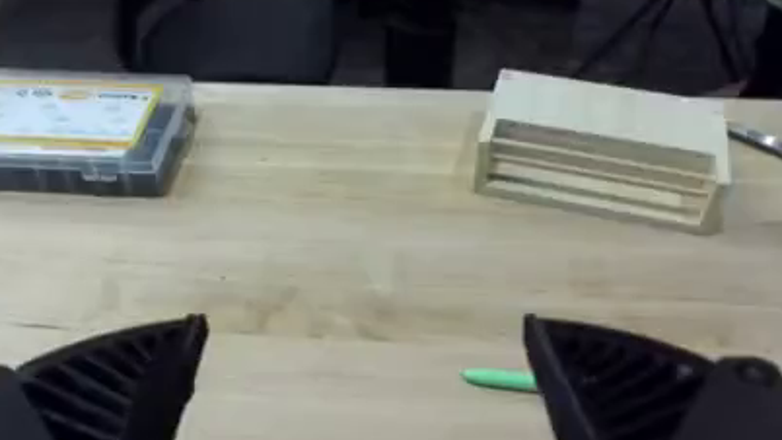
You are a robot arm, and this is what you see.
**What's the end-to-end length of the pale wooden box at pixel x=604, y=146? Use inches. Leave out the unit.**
7.3

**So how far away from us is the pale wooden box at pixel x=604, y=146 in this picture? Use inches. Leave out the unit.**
21.7

